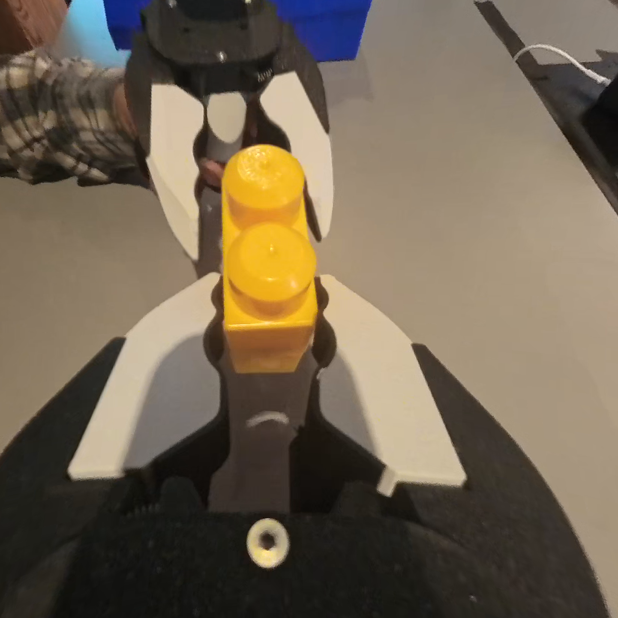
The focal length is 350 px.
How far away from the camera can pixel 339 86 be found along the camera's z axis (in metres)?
0.403

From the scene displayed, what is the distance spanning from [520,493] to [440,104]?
431 mm

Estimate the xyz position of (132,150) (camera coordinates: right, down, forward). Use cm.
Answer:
(-15.4, -13.6, 27.5)

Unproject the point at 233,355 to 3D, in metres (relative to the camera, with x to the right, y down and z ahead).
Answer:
(-0.031, 0.018, 0.131)

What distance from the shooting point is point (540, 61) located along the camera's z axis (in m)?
0.444

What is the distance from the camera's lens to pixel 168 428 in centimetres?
6.7

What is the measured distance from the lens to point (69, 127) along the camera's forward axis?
261 mm

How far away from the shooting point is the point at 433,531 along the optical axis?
0.058 m

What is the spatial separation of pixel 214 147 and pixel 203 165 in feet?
0.070

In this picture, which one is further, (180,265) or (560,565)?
(180,265)

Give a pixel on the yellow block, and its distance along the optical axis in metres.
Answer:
[266,284], 0.095 metres

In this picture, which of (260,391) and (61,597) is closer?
(61,597)

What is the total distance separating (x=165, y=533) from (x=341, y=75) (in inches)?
18.98

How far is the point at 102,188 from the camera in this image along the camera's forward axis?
0.309m

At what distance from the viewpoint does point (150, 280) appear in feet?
0.882

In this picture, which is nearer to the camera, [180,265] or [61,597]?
[61,597]

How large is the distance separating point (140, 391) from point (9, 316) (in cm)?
26.2

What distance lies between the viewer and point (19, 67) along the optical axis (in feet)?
0.815
